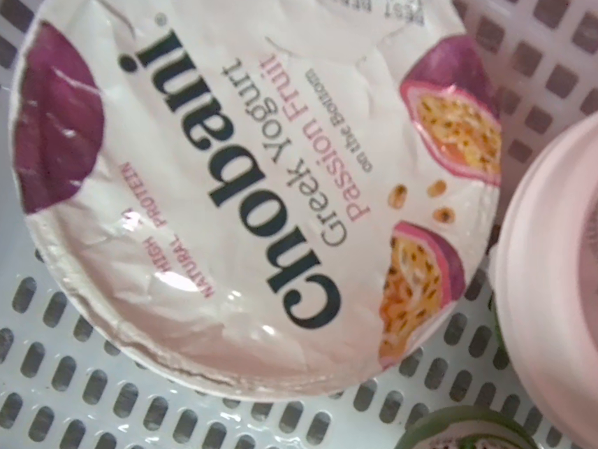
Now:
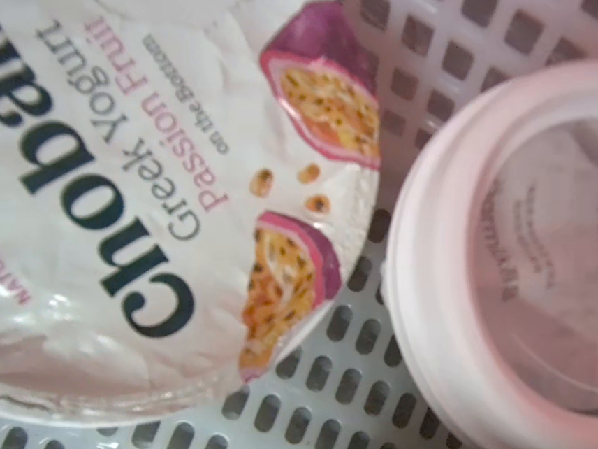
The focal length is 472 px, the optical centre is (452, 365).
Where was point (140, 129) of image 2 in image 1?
[301, 150]
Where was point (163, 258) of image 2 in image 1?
[316, 261]
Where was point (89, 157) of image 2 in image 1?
[261, 175]
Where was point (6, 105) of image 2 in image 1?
[199, 132]
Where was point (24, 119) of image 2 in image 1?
[212, 144]
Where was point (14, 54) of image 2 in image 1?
[205, 89]
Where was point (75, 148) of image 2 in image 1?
[250, 167]
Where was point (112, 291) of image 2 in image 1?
[276, 289]
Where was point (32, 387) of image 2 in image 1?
[218, 367]
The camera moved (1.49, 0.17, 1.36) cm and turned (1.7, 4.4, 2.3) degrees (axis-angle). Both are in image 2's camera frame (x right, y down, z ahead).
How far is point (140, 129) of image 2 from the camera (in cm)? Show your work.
Same point in image 1: (301, 150)
Lens distortion: small, but non-square pixels can throw off triangulation
Depth ≈ 8.5 cm
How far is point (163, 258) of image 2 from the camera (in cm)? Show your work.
Same point in image 1: (316, 261)
Lens distortion: small, but non-square pixels can throw off triangulation
Depth ≈ 8.6 cm
